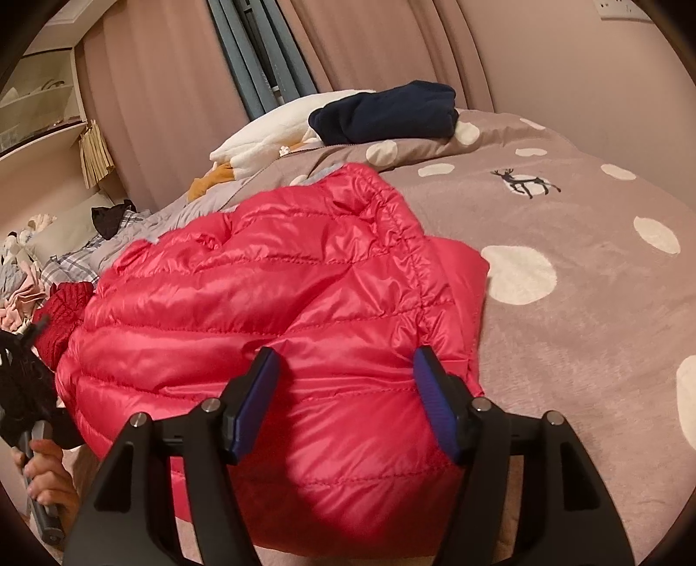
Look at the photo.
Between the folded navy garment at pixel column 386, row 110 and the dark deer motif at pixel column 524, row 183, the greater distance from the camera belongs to the folded navy garment.
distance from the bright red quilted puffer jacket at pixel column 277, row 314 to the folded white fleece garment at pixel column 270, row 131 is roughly 71 cm
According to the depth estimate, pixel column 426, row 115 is 45 cm from the camera.
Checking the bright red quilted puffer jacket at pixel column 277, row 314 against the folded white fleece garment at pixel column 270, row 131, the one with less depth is the bright red quilted puffer jacket.
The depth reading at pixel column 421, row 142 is 47 cm.
